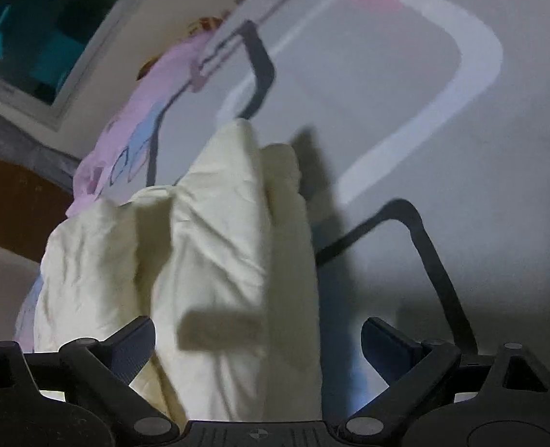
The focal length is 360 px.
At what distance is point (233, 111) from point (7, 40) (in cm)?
206.4

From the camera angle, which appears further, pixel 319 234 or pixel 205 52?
pixel 205 52

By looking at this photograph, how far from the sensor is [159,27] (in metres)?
1.632

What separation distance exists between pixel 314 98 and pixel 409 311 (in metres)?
0.178

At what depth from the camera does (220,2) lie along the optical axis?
1.611 metres

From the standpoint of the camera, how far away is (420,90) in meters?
0.193

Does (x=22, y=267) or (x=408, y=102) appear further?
(x=22, y=267)

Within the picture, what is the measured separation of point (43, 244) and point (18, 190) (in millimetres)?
530

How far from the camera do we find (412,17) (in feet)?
0.717

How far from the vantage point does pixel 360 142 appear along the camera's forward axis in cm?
21.3

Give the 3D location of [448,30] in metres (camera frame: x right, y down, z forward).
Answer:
(0.113, -0.125, 0.190)

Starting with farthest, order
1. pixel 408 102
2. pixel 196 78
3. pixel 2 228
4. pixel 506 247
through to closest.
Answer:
pixel 2 228 > pixel 196 78 > pixel 408 102 > pixel 506 247

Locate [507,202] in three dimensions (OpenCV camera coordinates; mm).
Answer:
(101, -10, 133)

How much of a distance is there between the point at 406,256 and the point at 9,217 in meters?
2.762

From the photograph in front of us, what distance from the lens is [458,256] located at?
0.464 feet

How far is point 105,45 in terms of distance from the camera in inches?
64.75

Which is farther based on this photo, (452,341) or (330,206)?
(330,206)

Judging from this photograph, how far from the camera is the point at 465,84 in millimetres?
170

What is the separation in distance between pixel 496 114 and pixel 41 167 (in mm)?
2283

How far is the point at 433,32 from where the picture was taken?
0.654 feet

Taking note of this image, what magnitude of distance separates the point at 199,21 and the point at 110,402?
1.916 m

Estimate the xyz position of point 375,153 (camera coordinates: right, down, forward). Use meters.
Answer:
(0.058, -0.040, 0.201)

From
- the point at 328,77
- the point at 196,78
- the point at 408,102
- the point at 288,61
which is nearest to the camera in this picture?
the point at 408,102
